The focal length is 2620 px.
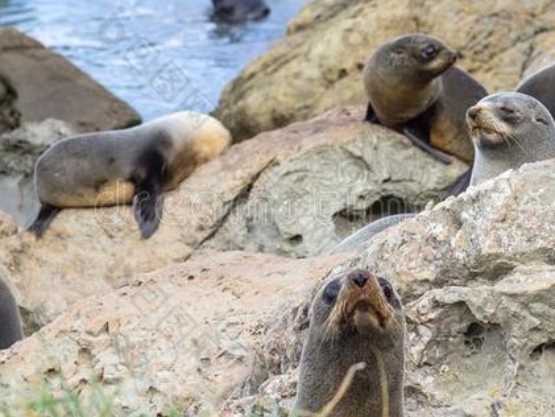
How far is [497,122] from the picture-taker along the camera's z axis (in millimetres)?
12225

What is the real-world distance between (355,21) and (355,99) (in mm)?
733

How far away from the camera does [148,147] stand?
17277 millimetres

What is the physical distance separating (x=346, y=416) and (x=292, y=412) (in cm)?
23

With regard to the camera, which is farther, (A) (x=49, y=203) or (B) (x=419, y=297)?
(A) (x=49, y=203)

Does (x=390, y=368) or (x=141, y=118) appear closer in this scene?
(x=390, y=368)

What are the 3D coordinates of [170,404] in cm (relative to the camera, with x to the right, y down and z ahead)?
(-38, 70, 932)

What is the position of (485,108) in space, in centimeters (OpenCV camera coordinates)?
(98, -47, 1236)

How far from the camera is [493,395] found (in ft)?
26.0

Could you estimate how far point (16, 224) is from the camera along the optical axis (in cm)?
1672

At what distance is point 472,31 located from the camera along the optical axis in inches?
801

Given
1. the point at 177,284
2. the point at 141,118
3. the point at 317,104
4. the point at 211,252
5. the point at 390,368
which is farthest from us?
the point at 141,118

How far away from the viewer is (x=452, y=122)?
55.6 feet

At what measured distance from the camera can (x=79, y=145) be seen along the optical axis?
17.3 meters

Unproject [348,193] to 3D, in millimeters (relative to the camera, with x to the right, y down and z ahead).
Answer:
(429, -91, 15758)

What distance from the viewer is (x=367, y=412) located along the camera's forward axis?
289 inches

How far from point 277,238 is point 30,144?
479cm

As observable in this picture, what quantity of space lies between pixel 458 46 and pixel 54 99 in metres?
5.56

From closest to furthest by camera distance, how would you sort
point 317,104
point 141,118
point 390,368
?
point 390,368, point 317,104, point 141,118

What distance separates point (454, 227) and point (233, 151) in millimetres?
8373

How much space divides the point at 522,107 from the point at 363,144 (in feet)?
12.9

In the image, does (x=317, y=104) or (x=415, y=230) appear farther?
(x=317, y=104)

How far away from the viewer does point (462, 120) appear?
17.0m
